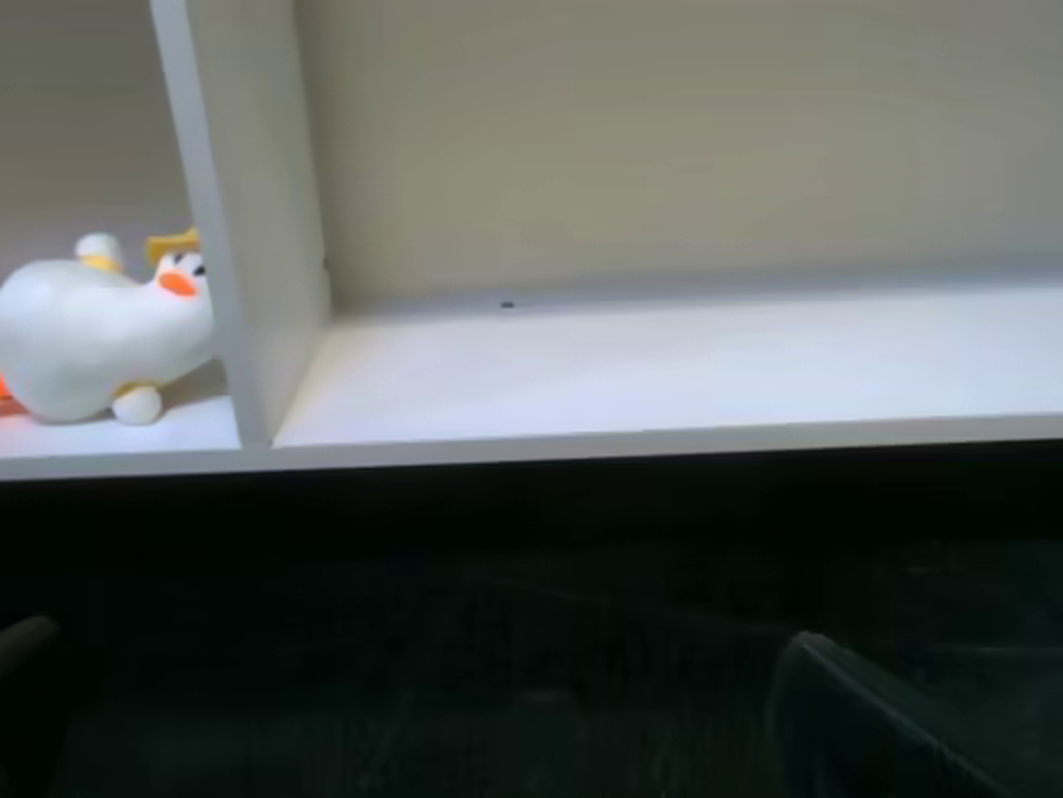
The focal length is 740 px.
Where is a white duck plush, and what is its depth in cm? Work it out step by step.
Position in the image: (100, 336)
Endpoints: (50, 261), (57, 420)
Size in pixels = √((57 - 50)² + (420 - 261)²) = 159 px
Real size ≈ 7.4 cm
Distance from the camera = focal length × real size / size in pixels = 740 × 7.4 / 159 = 34.4 cm
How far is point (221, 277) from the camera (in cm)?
29.2
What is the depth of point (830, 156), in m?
0.42
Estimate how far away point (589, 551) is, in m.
0.38
